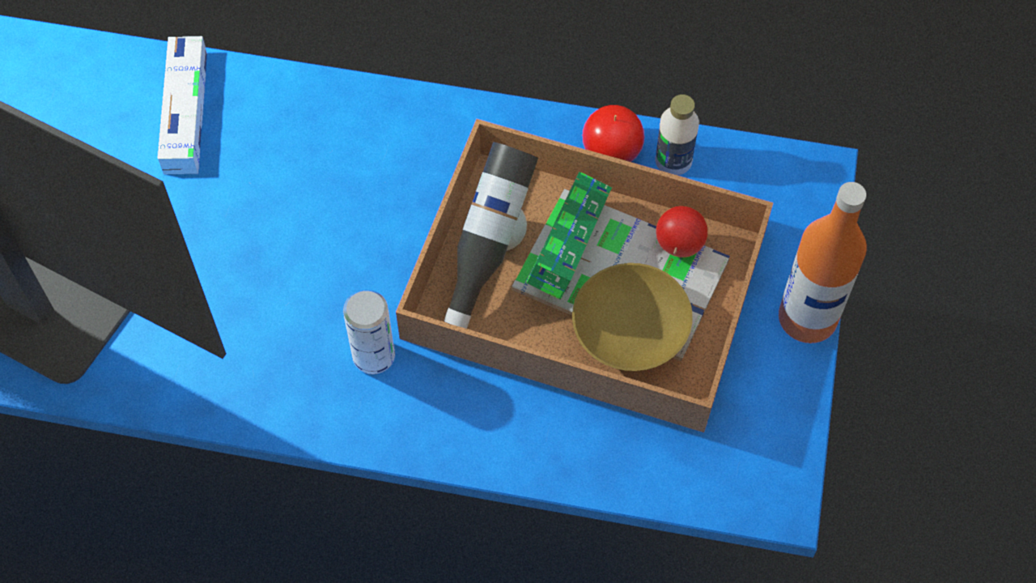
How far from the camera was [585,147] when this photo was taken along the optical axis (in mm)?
2115

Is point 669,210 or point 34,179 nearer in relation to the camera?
point 34,179

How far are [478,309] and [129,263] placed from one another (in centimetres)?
48.2

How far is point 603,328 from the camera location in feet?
6.599

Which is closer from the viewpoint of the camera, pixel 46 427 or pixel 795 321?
pixel 795 321

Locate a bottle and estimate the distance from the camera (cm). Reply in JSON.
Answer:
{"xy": [825, 270], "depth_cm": 185.8}

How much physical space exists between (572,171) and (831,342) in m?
0.404

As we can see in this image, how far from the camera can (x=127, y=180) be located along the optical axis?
60.69 inches

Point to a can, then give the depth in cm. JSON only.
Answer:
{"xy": [369, 331], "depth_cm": 189.1}

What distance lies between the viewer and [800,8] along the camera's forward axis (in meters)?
3.066

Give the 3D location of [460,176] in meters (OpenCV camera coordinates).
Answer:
(-0.074, -0.148, 2.070)

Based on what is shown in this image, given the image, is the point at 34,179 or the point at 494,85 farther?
the point at 494,85

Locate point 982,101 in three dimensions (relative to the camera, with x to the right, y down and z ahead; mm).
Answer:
(862, -352, 2967)

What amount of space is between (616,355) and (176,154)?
63.9cm

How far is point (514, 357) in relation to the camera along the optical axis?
195.7 cm

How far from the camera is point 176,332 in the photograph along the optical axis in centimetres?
185.5

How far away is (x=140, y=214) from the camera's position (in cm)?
159.8

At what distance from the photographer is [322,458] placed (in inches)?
76.66

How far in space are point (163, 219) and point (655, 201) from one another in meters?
0.752
